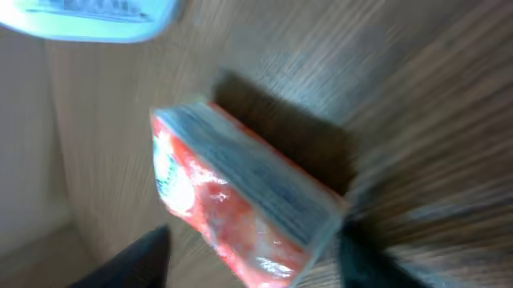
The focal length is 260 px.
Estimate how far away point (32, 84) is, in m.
0.278
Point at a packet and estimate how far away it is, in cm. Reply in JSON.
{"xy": [264, 213], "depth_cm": 7.5}
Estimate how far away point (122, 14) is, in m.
0.093
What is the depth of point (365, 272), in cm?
7.1
